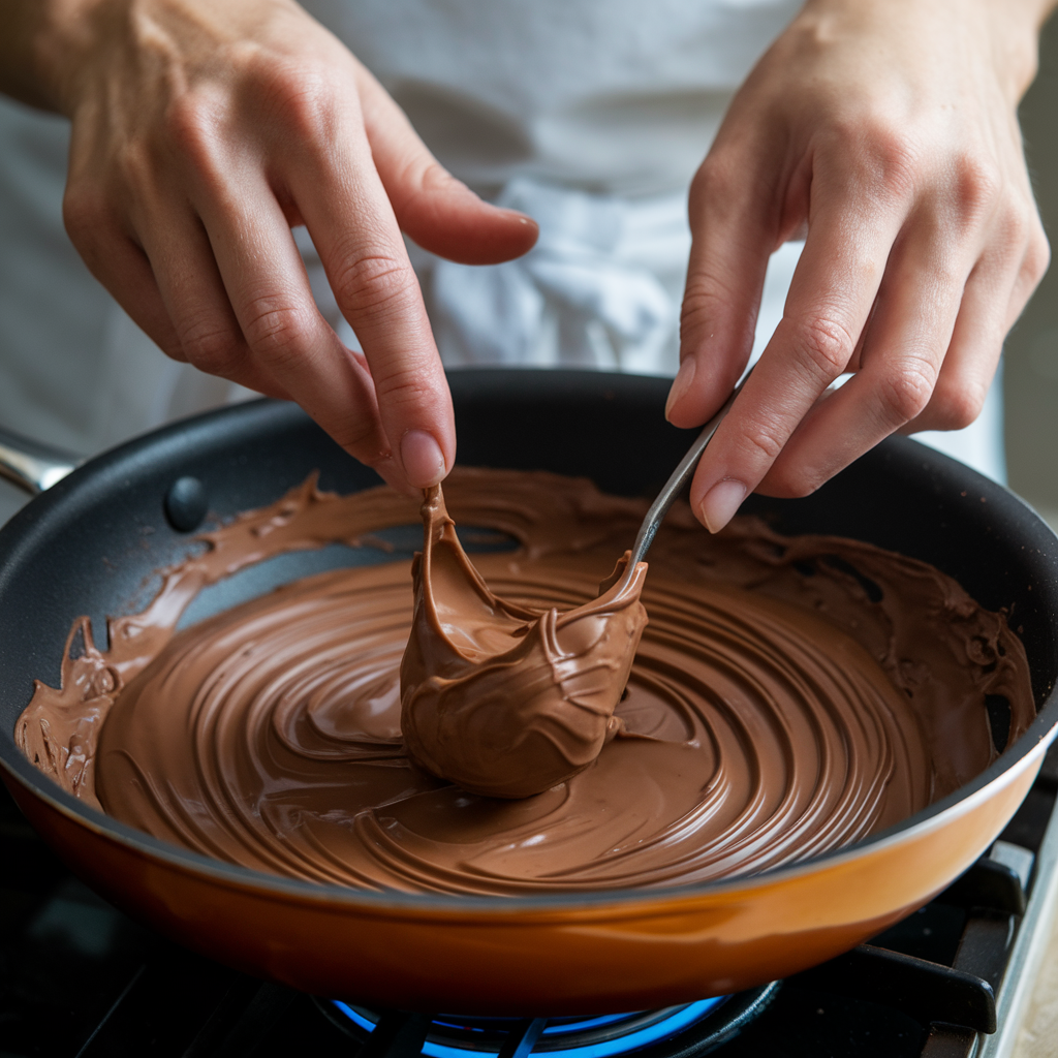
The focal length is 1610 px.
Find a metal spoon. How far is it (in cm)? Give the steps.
Position in the image: (673, 489)
Opposite edges: (603, 592), (751, 368)
Size in pixels = sqrt((751 - 603)^2 + (592 - 368)^2) = 268 px
Real size ≈ 6.0 cm
Depth = focal length * real size / size in pixels = 1610 * 6.0 / 268 = 36.0 cm
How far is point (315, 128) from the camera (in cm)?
33.0
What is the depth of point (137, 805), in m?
0.35
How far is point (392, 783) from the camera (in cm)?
35.2
